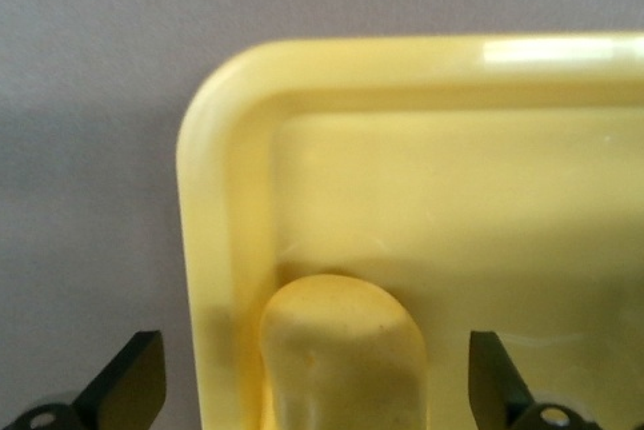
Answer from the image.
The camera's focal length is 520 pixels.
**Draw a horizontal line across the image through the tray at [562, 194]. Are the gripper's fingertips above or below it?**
Below.

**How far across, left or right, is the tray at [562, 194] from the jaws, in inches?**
3.4 in right.

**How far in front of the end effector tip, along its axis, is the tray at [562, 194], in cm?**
2.4 cm.

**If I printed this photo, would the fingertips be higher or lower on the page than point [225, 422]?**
Higher.

